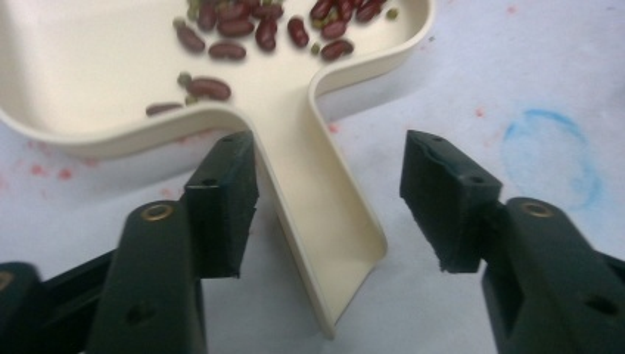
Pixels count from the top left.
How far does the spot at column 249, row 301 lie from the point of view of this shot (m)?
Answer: approximately 0.108 metres
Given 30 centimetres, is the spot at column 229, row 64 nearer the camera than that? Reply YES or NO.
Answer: YES
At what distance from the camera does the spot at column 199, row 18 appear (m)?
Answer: approximately 0.141 metres
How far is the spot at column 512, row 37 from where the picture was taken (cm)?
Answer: approximately 16.3 centimetres
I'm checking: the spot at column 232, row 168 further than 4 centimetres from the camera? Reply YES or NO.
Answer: YES
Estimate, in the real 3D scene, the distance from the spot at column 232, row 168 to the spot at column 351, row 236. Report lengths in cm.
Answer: approximately 5.8 centimetres
